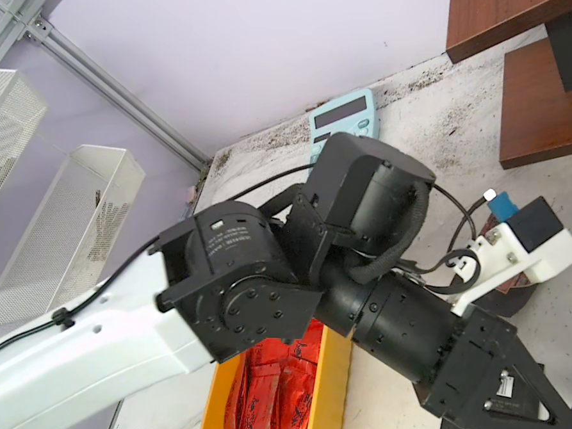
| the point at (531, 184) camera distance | 425 millimetres |
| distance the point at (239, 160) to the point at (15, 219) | 396 millimetres |
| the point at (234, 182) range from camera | 858 millimetres |
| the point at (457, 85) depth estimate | 570 millimetres |
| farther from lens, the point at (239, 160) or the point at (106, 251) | the point at (239, 160) |
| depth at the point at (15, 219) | 768 millimetres |
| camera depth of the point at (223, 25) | 711 millimetres |
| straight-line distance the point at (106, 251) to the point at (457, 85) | 589 millimetres |
